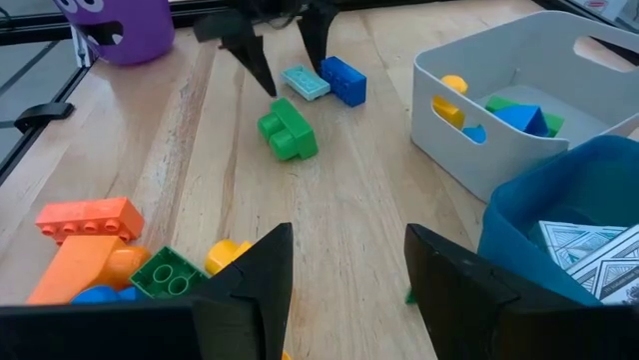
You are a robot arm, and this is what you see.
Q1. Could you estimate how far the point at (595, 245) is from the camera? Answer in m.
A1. Looks like 0.214 m.

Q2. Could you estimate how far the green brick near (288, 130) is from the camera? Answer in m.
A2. Looks like 0.301 m.

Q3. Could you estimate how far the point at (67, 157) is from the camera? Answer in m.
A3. Looks like 0.336 m.

